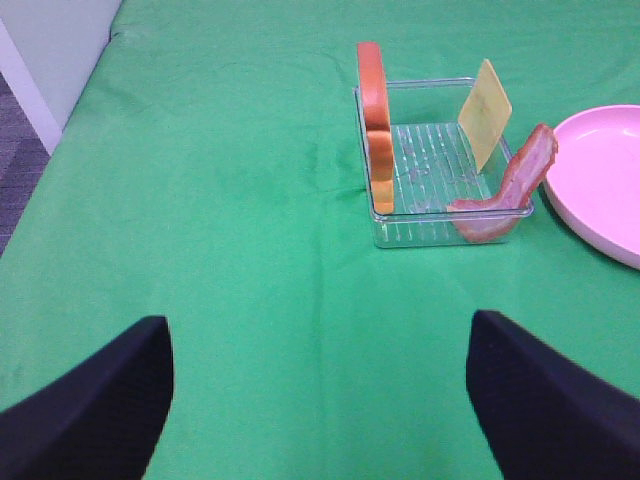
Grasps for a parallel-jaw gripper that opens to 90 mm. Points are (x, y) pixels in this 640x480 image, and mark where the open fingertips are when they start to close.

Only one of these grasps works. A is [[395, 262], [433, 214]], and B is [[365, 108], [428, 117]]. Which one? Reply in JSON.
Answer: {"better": "A", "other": "finger_hits_object"}

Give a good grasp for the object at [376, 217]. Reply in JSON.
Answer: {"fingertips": [[341, 111], [403, 121]]}

